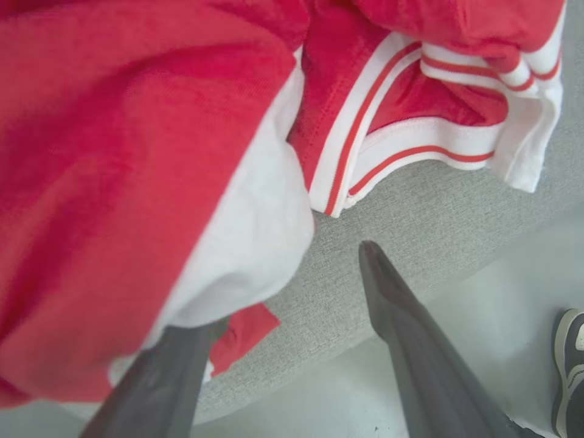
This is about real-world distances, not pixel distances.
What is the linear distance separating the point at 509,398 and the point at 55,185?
84.5cm

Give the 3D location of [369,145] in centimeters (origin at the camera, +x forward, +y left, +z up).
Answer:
(15.5, -4.0, 3.8)

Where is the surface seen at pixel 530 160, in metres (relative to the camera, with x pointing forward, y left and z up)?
(0.118, -0.101, 0.025)

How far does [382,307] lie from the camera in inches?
3.11

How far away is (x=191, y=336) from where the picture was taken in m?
0.07

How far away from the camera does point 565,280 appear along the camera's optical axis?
62.8 cm

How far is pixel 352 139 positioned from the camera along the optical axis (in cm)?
13.8

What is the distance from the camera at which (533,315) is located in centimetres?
60.6

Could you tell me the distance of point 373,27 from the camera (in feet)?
0.44

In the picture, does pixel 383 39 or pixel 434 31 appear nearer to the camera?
pixel 434 31

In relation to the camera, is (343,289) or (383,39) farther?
(343,289)

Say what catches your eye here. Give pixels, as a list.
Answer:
- clothing (104, 182)

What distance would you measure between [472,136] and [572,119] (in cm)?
15.2

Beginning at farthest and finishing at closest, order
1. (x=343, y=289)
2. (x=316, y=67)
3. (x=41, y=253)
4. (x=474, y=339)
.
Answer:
(x=474, y=339) → (x=343, y=289) → (x=316, y=67) → (x=41, y=253)

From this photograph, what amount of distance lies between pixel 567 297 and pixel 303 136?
84.3 centimetres

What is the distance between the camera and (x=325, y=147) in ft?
0.44

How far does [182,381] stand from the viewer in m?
0.07

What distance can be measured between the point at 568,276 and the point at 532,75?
2.625ft
